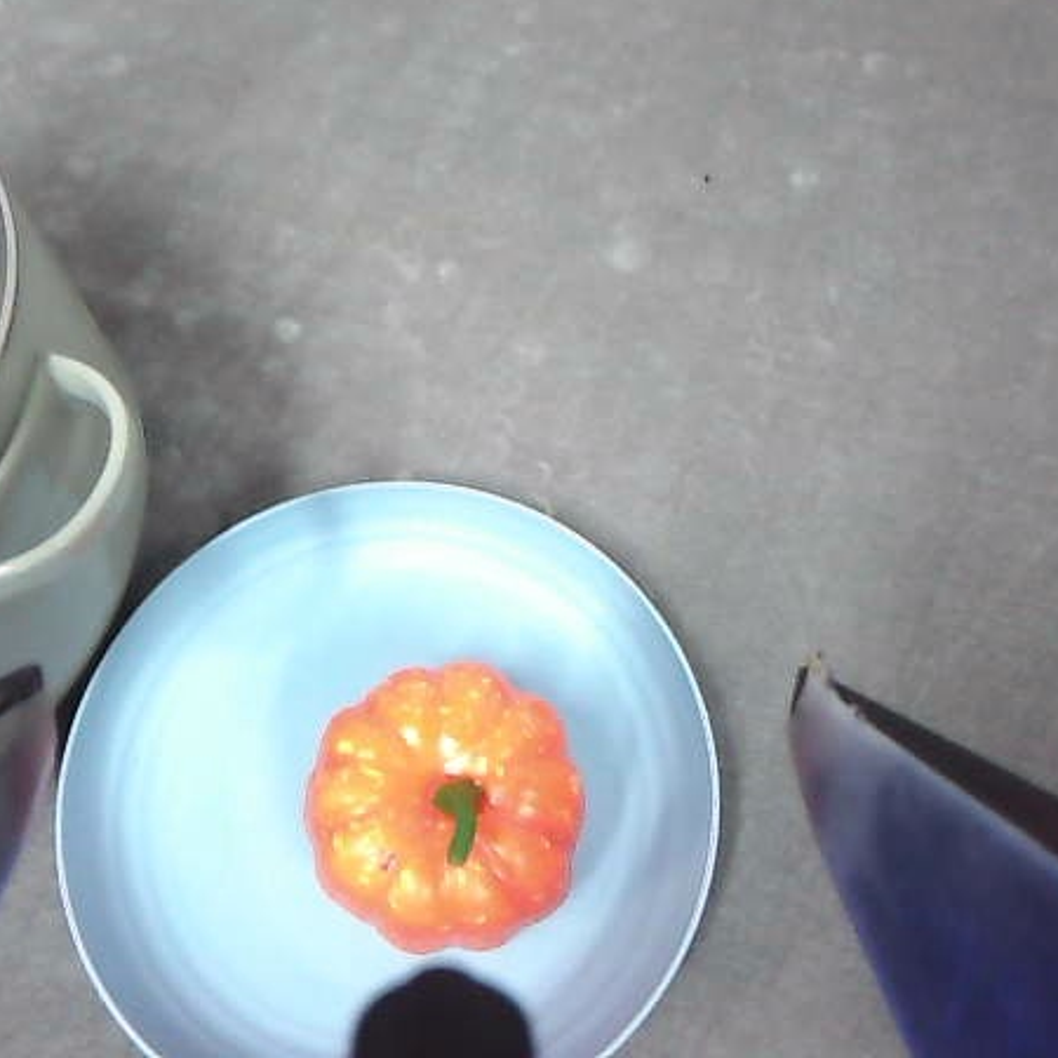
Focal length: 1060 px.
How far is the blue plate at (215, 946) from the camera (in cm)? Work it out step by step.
Real size ≈ 15.8 cm
Edges: (387, 483), (387, 986)
Size in the image = 986 - 483 = 503 px
Depth = focal length * real size / size in the image = 1060 * 15.8 / 503 = 33.3 cm
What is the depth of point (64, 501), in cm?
28.7
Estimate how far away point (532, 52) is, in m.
0.51
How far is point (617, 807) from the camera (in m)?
0.33
